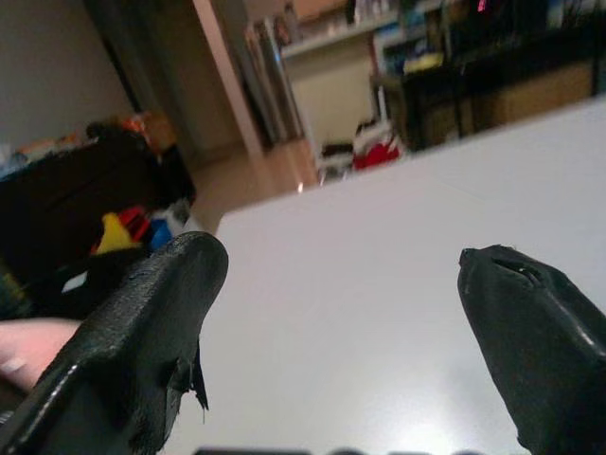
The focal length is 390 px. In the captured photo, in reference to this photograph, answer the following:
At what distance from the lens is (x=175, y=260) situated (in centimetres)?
7.7

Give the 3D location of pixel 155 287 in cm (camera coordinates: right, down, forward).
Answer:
(-2.7, 1.1, 6.9)

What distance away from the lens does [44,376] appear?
6.0 centimetres

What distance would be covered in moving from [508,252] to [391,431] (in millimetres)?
203

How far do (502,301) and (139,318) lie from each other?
7.1 cm

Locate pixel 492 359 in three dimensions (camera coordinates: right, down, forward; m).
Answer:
(0.041, 0.030, 0.086)

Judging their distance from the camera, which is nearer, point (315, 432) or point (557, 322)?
point (557, 322)

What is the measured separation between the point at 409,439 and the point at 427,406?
26 mm

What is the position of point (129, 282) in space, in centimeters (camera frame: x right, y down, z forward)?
(-3.2, 1.0, 7.0)

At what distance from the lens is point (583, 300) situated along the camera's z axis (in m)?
0.07

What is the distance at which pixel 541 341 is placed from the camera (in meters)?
0.07

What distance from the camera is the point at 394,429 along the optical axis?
246 millimetres

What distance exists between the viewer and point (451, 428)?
0.23 metres

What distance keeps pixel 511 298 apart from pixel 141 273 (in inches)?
2.87

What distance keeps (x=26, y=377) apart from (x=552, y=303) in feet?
2.22

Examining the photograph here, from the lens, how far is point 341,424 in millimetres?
261

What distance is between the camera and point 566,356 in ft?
0.21

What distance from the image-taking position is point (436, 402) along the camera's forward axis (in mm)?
254

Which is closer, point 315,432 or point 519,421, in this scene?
point 519,421
